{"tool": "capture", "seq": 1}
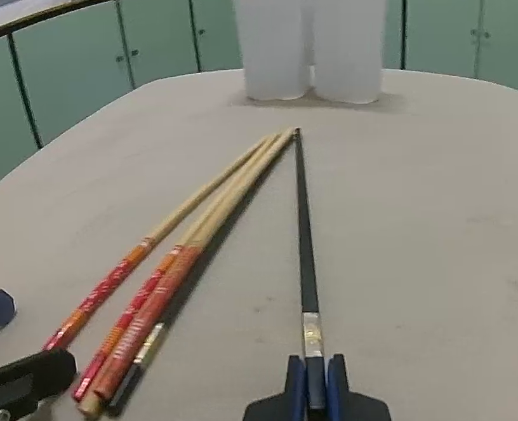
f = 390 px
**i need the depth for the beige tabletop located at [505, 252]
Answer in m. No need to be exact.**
Approx. 0.16 metres

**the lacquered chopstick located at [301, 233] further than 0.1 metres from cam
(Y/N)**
Y

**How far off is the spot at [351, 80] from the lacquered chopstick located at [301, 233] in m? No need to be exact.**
Approx. 0.24 metres

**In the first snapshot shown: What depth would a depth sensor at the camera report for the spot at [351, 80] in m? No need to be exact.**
Approx. 0.36 metres

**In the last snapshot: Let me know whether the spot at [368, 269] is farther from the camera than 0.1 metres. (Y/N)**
Y

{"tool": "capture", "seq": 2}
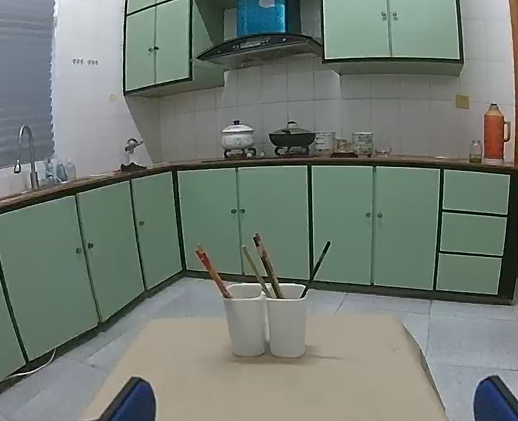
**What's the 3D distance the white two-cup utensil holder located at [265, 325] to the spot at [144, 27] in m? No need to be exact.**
Approx. 2.67 metres

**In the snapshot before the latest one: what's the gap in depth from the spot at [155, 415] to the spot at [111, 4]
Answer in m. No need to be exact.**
Approx. 1.32 metres

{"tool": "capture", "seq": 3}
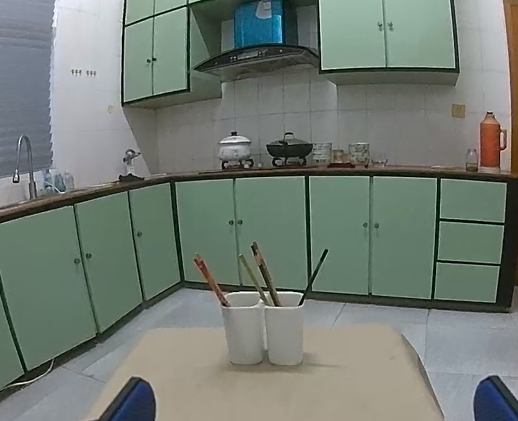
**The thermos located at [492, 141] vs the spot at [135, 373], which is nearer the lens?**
The spot at [135, 373]

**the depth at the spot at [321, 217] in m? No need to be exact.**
Approx. 2.21 metres

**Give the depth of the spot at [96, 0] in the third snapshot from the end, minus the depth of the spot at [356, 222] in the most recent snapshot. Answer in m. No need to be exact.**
-0.74 metres

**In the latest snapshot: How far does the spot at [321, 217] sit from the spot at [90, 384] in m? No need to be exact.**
Approx. 1.51 metres

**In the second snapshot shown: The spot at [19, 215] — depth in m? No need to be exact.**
Approx. 1.52 metres

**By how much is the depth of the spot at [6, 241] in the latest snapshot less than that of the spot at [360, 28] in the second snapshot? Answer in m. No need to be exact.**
0.56 metres

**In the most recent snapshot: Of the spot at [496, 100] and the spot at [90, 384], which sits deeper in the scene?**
The spot at [496, 100]

